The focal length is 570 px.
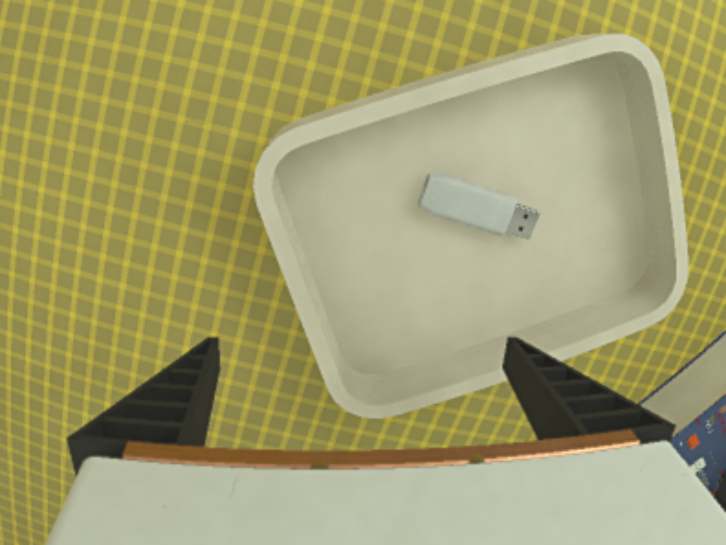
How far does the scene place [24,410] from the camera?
255 millimetres

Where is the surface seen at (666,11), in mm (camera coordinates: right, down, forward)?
(133, -107, 205)

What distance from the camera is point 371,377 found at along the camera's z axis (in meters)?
0.251

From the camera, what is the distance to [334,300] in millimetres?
238

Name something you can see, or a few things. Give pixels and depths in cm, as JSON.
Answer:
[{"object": "USB stick", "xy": [475, 206], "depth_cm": 22.0}, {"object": "tray", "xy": [457, 281], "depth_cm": 23.9}]

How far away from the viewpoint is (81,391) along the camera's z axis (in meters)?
0.252

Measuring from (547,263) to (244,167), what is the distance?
13.3 centimetres

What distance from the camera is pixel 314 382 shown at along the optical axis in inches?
10.10

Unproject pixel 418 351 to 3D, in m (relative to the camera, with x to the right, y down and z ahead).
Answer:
(0.025, 0.035, 0.250)

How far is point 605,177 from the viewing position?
22.7cm

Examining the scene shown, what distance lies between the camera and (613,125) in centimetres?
21.9

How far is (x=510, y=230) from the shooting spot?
226 mm

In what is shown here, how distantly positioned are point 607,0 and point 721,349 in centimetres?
18.4
